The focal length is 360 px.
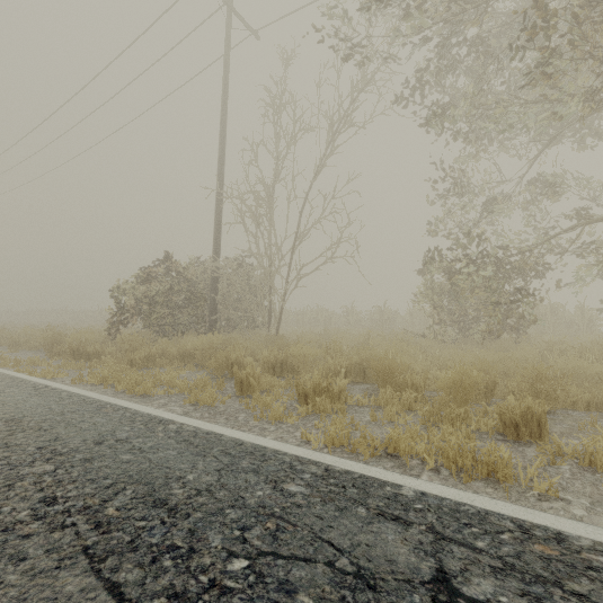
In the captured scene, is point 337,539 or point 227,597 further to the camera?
point 337,539

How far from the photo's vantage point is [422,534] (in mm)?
1453

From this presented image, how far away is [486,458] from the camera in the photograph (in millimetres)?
2353

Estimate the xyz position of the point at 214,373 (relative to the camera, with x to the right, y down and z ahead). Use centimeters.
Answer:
(-160, 133, 655)

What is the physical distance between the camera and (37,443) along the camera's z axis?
232 centimetres

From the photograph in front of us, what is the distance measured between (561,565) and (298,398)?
3.10 m

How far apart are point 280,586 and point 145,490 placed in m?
0.91

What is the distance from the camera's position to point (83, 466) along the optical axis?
1.98m

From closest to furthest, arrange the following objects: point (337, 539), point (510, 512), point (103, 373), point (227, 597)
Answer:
point (227, 597)
point (337, 539)
point (510, 512)
point (103, 373)

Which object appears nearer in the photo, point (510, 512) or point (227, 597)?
point (227, 597)

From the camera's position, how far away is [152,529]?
4.59ft

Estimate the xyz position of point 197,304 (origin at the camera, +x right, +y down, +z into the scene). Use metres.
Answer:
(-3.39, 0.13, 11.63)

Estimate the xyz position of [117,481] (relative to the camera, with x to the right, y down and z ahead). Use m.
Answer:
(-0.93, 0.91, 1.80)

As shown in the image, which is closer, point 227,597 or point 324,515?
point 227,597

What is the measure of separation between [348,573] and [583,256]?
10.4m

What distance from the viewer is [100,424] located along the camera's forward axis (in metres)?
2.83

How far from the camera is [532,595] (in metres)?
1.14

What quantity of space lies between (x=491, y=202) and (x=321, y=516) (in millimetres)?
11101

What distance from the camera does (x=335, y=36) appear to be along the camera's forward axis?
6.70m

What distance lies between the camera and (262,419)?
12.0 feet

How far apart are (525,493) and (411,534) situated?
115 centimetres

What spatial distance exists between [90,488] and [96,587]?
75cm

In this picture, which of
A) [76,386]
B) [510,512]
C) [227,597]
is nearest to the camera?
[227,597]
